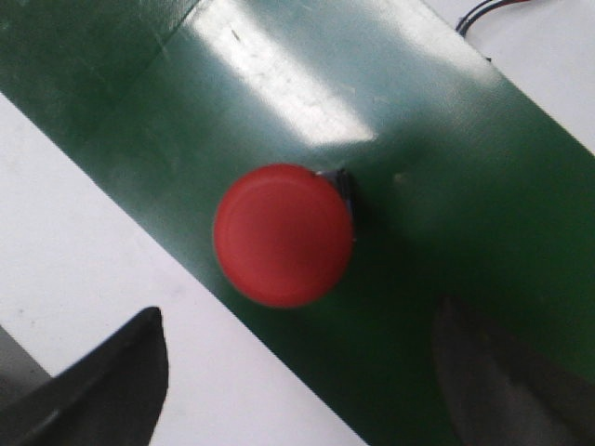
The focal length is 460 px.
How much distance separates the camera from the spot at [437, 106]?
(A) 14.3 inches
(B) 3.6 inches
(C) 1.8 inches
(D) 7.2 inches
D
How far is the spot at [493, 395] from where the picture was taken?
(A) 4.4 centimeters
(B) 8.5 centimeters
B
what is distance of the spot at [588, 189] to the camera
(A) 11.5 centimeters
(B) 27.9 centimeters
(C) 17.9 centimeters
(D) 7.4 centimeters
C
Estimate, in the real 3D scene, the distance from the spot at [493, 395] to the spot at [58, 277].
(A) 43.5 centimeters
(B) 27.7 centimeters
B
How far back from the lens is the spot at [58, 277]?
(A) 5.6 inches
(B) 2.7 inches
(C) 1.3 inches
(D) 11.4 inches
D
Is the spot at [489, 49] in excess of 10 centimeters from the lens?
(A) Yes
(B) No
A
